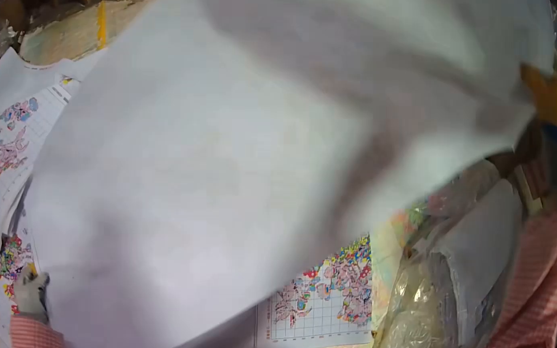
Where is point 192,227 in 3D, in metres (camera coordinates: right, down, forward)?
(-0.145, 0.091, 0.395)

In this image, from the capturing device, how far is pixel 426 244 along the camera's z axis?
598 mm

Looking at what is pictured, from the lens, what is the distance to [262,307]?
498 millimetres

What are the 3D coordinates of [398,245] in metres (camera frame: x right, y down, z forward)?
(0.365, 0.200, 0.650)

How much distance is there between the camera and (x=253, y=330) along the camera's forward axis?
1.554 feet

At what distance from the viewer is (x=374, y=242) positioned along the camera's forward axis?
0.64 metres

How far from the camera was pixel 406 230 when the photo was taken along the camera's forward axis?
68.0 cm

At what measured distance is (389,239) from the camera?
2.134ft

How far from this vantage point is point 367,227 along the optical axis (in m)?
0.47

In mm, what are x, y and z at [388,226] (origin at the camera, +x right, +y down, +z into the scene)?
(323, 144, 656)

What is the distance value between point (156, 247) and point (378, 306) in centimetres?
58.4

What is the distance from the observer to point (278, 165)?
0.39 m

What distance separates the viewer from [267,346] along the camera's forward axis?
0.46 m
